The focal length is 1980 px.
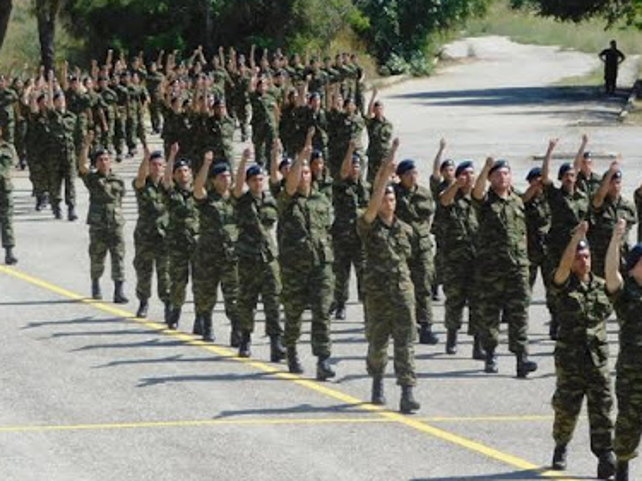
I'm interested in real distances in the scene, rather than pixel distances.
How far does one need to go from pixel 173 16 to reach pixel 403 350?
45.4 m

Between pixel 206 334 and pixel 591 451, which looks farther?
pixel 206 334

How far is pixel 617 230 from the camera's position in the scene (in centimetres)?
1307

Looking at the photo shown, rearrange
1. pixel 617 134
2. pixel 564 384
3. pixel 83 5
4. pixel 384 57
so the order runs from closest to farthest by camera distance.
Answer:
pixel 564 384, pixel 617 134, pixel 83 5, pixel 384 57

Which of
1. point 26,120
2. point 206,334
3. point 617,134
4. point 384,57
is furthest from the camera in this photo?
point 384,57

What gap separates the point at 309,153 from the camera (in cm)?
1837

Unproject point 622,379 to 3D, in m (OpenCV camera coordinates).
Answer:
(1.99, 0.92, 13.03)

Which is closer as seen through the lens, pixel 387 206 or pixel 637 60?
pixel 387 206

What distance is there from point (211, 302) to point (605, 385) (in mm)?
6672

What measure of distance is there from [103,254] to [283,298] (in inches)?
197

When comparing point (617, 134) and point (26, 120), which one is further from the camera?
point (617, 134)

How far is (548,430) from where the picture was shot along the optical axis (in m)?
15.7

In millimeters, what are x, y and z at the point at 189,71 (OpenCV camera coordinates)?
(-2706, -3482, 41034)

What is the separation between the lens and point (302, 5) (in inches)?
2361

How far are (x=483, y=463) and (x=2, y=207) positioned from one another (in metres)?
12.1

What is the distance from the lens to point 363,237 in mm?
16431

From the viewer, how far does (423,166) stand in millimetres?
35362

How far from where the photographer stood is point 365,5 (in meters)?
65.0

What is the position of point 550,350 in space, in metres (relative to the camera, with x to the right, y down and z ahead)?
(2.28, 1.09, 19.57)

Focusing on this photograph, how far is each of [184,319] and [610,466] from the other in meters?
8.54

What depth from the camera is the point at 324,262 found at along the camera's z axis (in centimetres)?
1775

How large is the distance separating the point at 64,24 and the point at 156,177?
43.9 meters

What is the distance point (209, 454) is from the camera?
1478 cm
